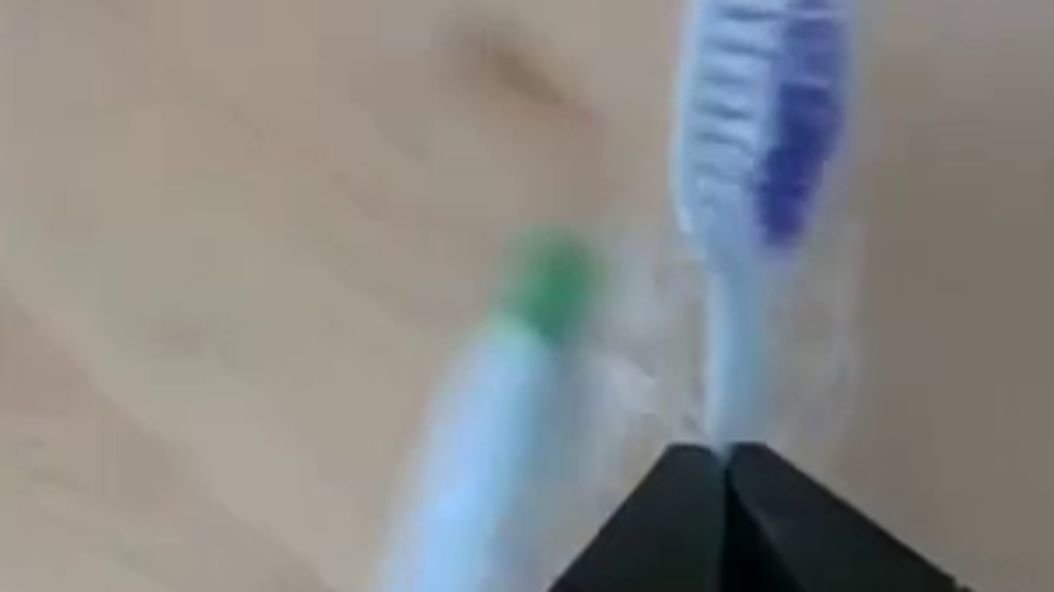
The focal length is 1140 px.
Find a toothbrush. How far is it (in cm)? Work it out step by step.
Pixel: (765, 12)
Edge pixels: (672, 175), (819, 182)
Size in pixels = √((819 - 672)² + (182 - 175)²) = 147 px
Actual size ≈ 1.6 cm
Depth = focal length × actual size / size in pixels = 1140 × 1.6 / 147 = 12.4 cm
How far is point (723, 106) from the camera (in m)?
0.125
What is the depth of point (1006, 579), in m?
0.122
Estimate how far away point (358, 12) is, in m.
0.145
